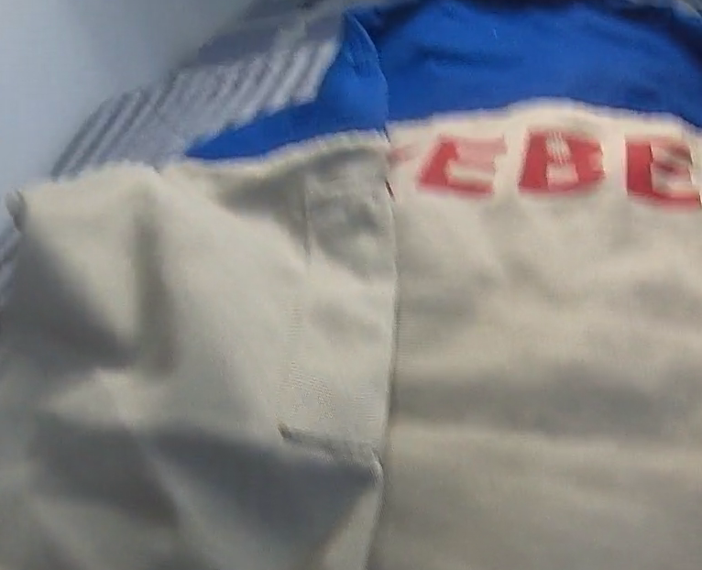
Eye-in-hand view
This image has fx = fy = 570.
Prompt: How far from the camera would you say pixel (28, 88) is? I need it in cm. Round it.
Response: 48cm

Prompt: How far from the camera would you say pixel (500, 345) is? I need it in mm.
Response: 209mm

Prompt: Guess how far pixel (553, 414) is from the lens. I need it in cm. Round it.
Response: 19cm

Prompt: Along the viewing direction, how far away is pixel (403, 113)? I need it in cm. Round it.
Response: 35cm

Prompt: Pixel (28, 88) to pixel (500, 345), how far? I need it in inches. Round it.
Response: 20in

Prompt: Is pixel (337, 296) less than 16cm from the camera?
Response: no

